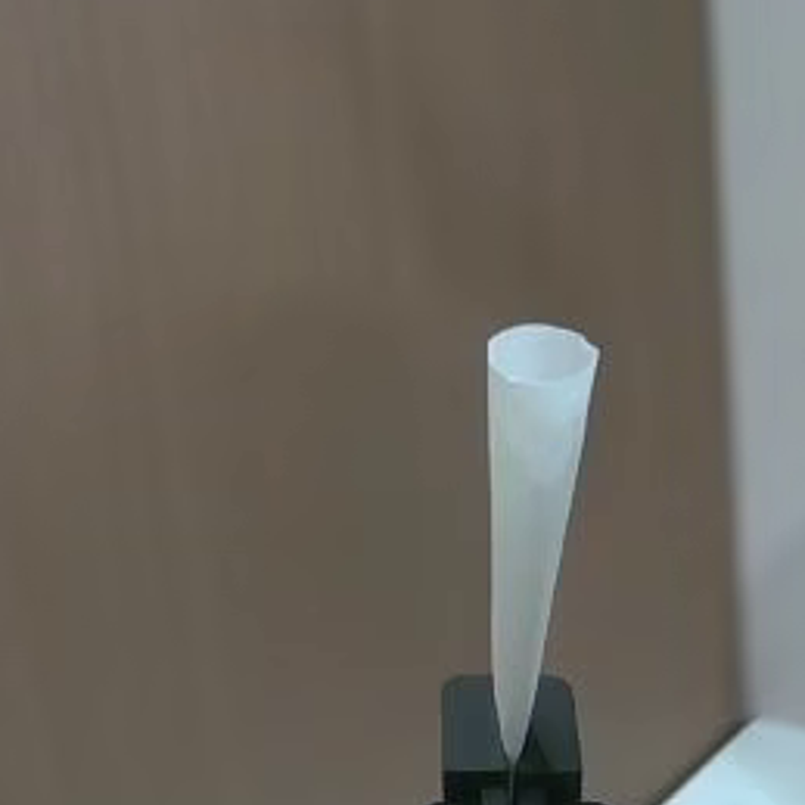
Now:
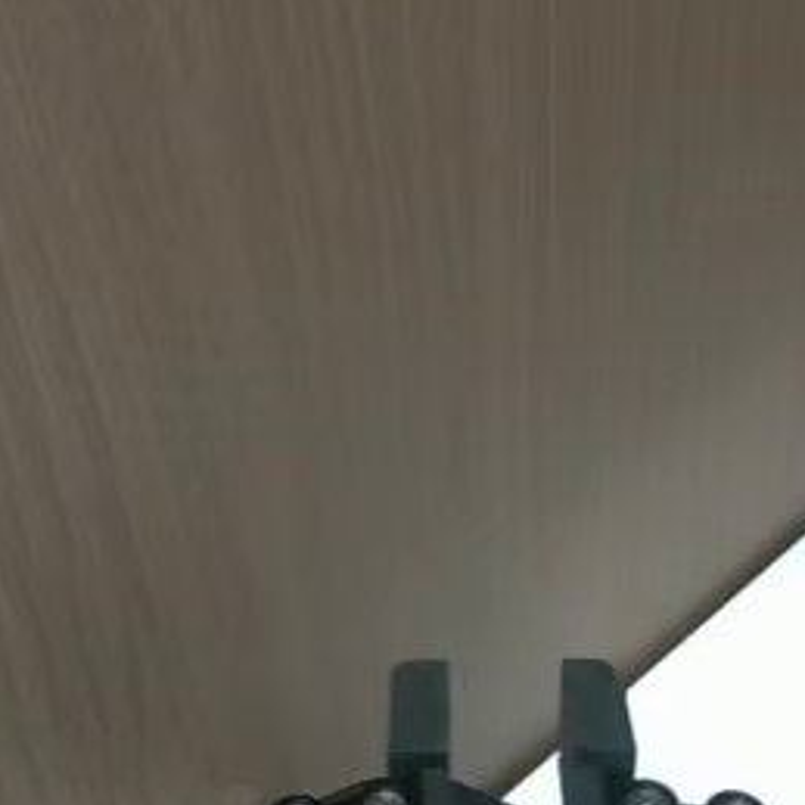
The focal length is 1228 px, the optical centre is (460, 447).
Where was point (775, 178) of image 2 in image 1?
[434, 665]
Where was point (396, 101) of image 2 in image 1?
[144, 647]
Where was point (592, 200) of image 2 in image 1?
[289, 694]
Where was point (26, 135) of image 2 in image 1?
out of view
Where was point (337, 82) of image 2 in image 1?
[105, 641]
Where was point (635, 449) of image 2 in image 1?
out of view
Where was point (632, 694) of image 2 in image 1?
out of view
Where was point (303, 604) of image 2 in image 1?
out of view
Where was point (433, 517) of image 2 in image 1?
out of view
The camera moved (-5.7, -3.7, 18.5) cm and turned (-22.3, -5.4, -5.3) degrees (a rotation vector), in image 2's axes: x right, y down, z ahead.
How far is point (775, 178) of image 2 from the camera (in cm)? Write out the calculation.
Same point in image 1: (434, 665)
Lens distortion: small
Without the rotation = (434, 665) rotated by (22.3, 5.4, 5.3) degrees = (554, 183)
Parallax in x = 554 − 775 = -221 px
Pixels from centre = 554 − 460 = 94 px
Depth = (focal length × move right − pixels from centre × move ahead) / parallax = (1228 × (-5.7) − 94 × 18.5) / (-221) = (-6999.6 − 1739) / (-221) = -8738.6 / (-221) = 39.5 cm
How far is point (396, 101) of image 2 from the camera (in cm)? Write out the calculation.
Same point in image 1: (144, 647)
Lens distortion: small
Without the rotation = (144, 647) rotated by (22.3, 5.4, 5.3) degrees = (267, 138)
Parallax in x = 267 − 396 = -129 px
Pixels from centre = 267 − 460 = -193 px
Depth = (focal length × move right − pixels from centre × move ahead) / parallax = (1228 × (-5.7) − (-193) × 18.5) / (-129) = (-6999.6 − (-3570.5)) / (-129) = -3429.1 / (-129) = 26.6 cm
